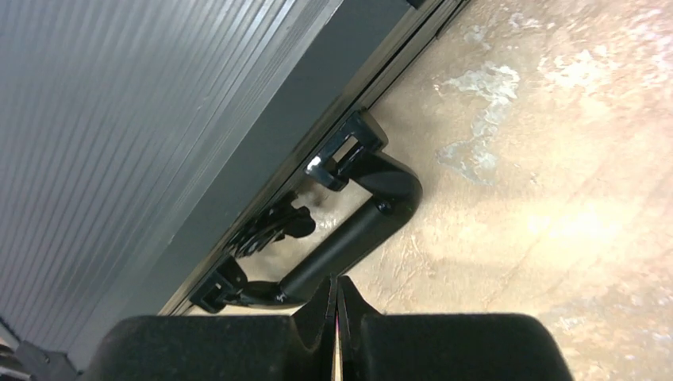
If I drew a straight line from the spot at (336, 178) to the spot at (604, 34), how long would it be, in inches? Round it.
about 5 in
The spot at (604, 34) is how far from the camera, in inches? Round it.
about 6 in
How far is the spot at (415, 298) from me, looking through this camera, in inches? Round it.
about 8 in
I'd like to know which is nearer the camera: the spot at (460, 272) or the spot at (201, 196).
the spot at (201, 196)
